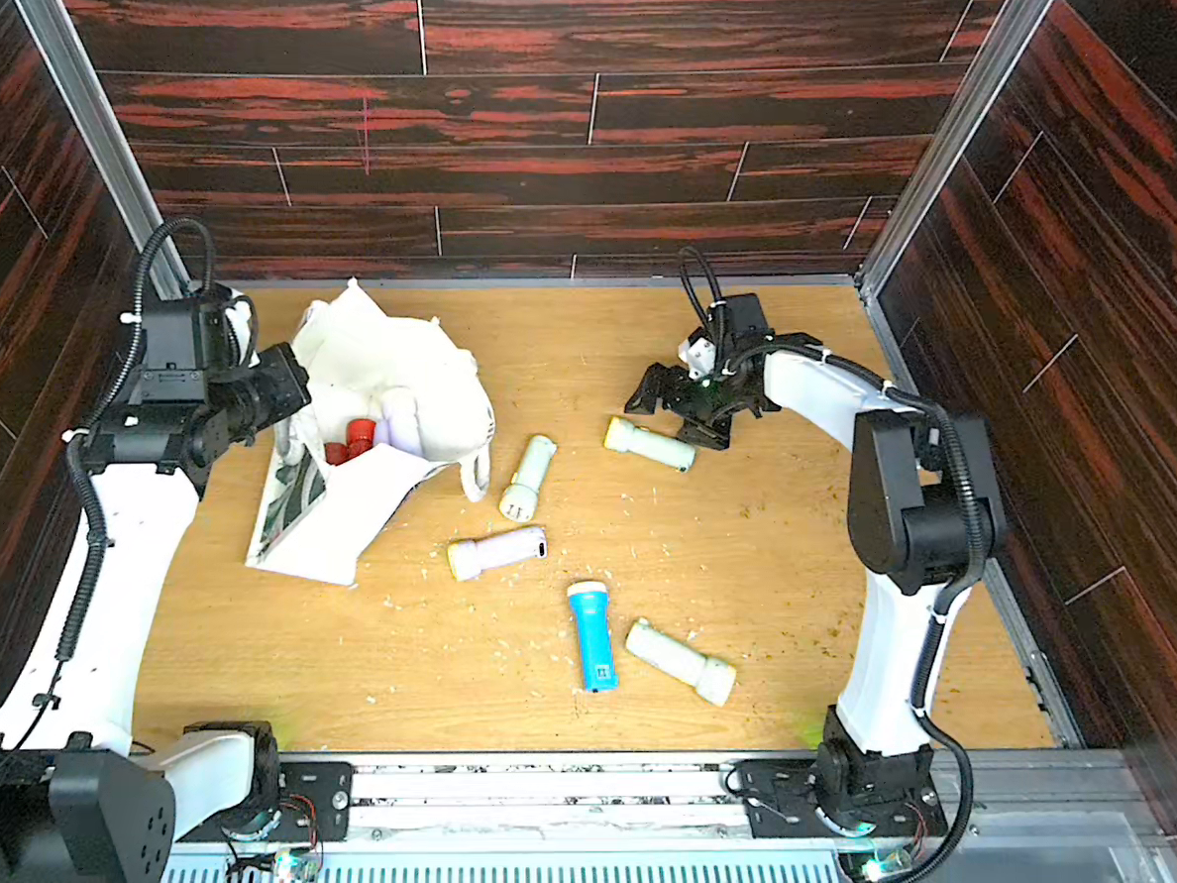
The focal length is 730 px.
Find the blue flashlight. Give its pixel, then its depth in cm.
(590, 611), 84.8 cm
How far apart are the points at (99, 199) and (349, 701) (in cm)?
77.1
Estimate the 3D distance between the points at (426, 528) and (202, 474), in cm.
44.6
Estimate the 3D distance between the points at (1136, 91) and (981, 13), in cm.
22.8
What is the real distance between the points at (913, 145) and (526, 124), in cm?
56.4
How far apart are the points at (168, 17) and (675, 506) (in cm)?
89.6
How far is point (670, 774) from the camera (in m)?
0.775
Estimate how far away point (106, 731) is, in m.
0.402
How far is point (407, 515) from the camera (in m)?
0.958
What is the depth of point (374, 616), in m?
0.877
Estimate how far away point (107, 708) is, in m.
0.409
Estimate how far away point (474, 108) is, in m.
0.992
